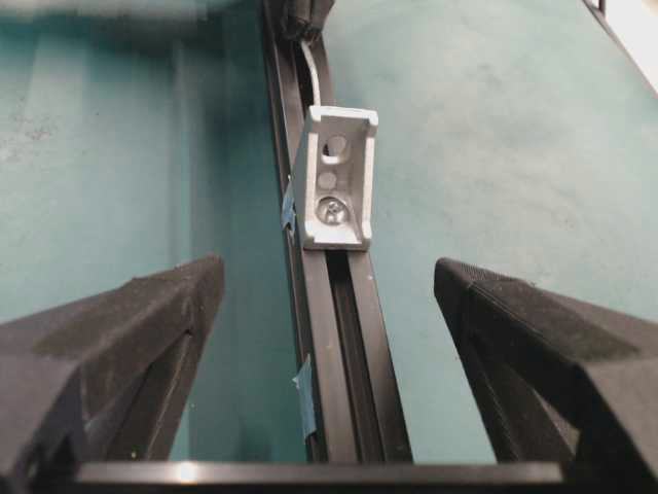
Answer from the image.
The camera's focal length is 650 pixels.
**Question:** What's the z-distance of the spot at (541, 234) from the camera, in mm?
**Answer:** 257

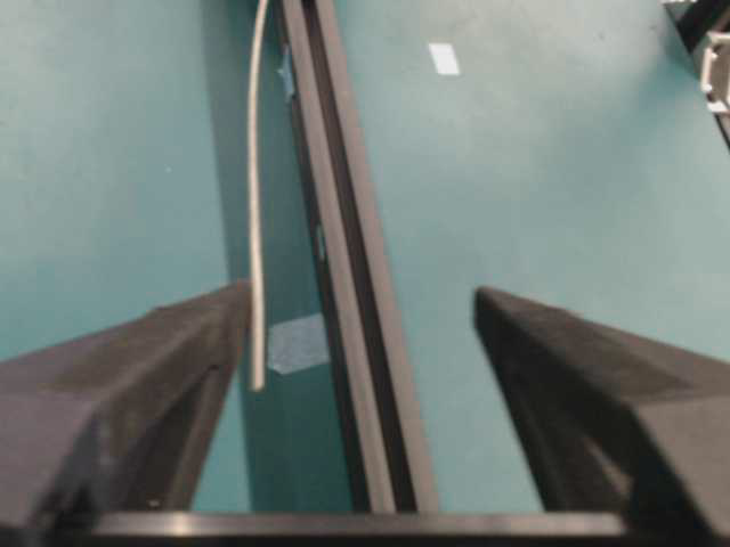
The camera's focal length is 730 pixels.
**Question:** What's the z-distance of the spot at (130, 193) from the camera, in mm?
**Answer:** 265

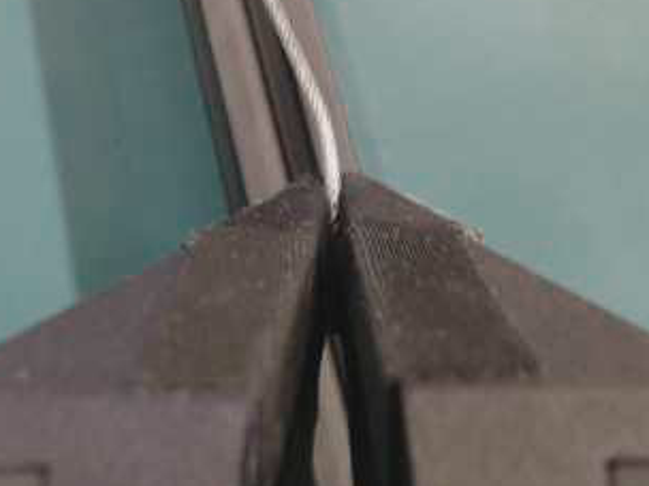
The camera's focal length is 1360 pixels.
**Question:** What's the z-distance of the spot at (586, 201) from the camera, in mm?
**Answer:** 276

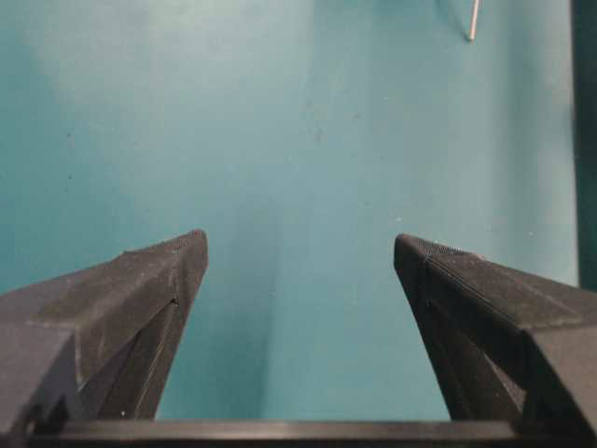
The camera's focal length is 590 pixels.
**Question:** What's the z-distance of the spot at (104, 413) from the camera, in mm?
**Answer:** 115

